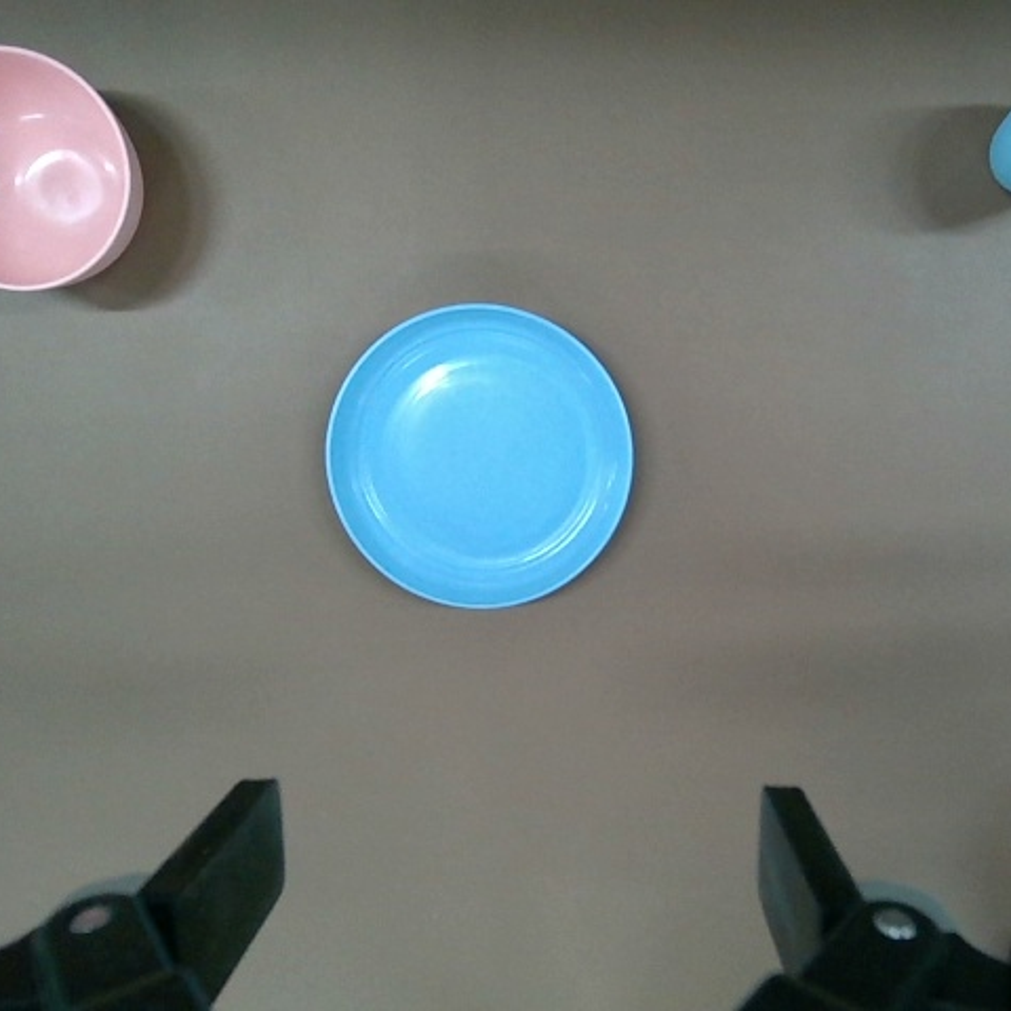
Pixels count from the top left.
Prompt: in the image, relative to the pink bowl @ (22, 173), is the blue plate @ (481, 441) left or right?
Response: Right.

Prompt: Looking at the gripper camera image, is the blue plate @ (481, 441) wider than 9 cm?
Response: Yep.

Prompt: To get to the blue plate @ (481, 441), what vertical direction in the photo does the pink bowl @ (22, 173) need to move in?
Response: Down.

